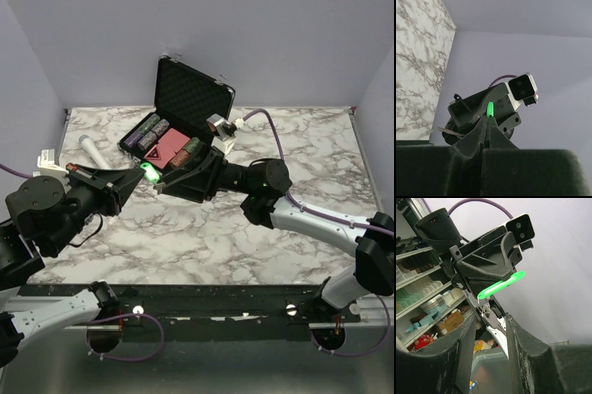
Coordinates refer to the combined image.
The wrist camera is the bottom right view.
Which one's nearer, the surface at (412, 381) or the surface at (470, 363)? The surface at (412, 381).
What's the range from the camera to the surface at (429, 351)? A rough figure will do. 71 millimetres.
How far does the camera sit from the surface at (532, 324)? A rough figure will do. 719 millimetres.
